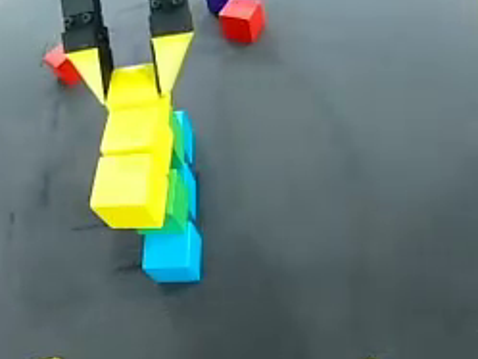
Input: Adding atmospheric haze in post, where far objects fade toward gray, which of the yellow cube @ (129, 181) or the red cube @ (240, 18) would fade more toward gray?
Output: The red cube.
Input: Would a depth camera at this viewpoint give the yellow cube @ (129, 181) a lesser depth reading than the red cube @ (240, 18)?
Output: Yes.
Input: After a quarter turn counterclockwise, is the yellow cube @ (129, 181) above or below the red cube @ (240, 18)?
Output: Below.
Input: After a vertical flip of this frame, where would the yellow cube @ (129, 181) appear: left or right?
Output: Left.
